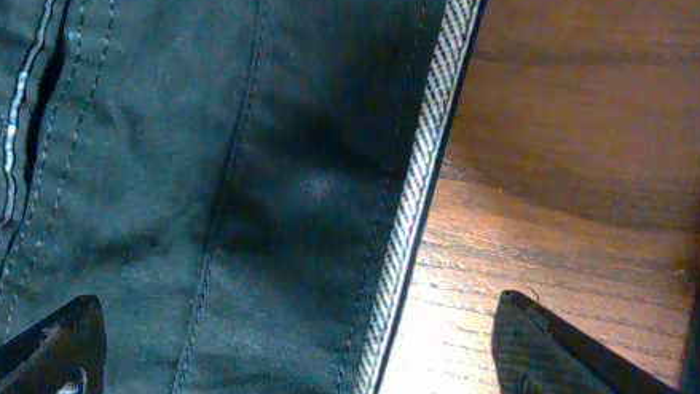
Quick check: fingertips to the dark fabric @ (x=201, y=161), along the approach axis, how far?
5.5 centimetres

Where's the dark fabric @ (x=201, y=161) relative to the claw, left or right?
left

